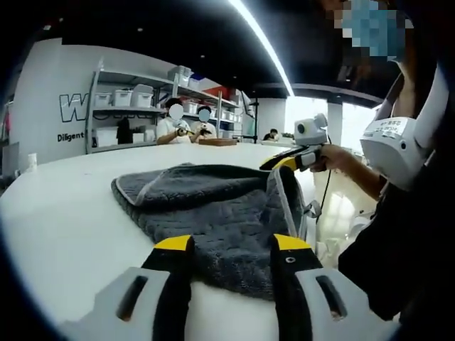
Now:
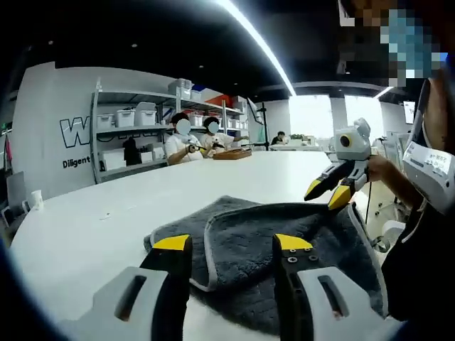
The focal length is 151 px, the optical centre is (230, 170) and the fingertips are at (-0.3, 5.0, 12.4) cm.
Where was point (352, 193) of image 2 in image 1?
[298, 166]
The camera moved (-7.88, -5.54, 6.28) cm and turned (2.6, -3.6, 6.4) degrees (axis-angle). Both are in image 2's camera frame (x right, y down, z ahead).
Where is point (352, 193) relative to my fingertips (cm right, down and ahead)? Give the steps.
Same point in image 1: (298, 166)
Lens distortion: too large to triangulate
Depth by eye ≈ 19.1 cm
Right of the camera ≈ 20.7 cm
Down from the camera ≈ 4.0 cm
From the fingertips = (right, down, depth) - fingertips = (20.7, 4.0, 19.1) - (-0.3, 5.0, 12.4) = (21.0, -1.0, 6.7) cm
Between the fingers? no
